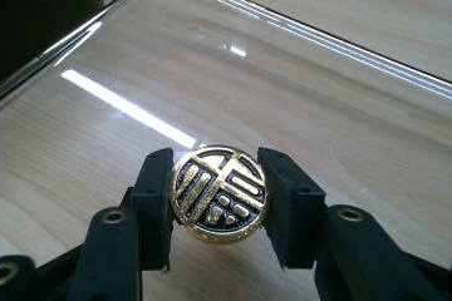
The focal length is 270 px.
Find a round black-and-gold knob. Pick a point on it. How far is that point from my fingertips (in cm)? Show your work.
Where the fingertips would meet: at (213, 166), depth ≈ 11.2 cm
Round black-and-gold knob: at (219, 193), depth ≈ 8.7 cm
Ahead = object depth - fingertip depth = 8.7 - 11.2 = -2.5 cm
Right of the fingertips ≈ 0.0 cm
Down from the fingertips ≈ 0.7 cm
Total distance = sqrt(ahead^2 + right^2 + down^2) = sqrt((-2.5)^2 + 0.0^2 + 0.7^2) = 2.6 cm
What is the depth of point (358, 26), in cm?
21.3
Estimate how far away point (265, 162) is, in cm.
9.1
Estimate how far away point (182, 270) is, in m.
0.12
